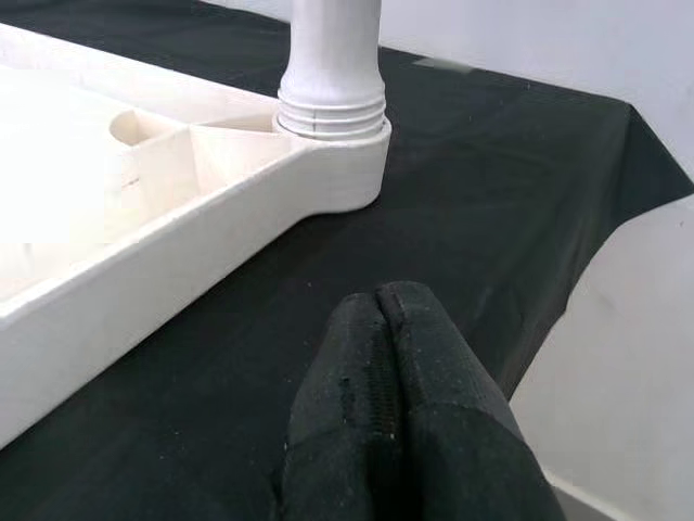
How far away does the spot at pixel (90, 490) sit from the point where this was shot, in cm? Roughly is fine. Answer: Approximately 14 cm.
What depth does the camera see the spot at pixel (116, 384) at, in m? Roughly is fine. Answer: Looks like 0.16 m.
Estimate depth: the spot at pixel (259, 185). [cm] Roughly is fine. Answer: That's 20 cm.
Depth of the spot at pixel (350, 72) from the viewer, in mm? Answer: The spot at pixel (350, 72) sits about 217 mm away.
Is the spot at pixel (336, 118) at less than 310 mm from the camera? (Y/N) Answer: Y
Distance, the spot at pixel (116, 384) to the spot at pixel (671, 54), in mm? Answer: Straight line: 557 mm.
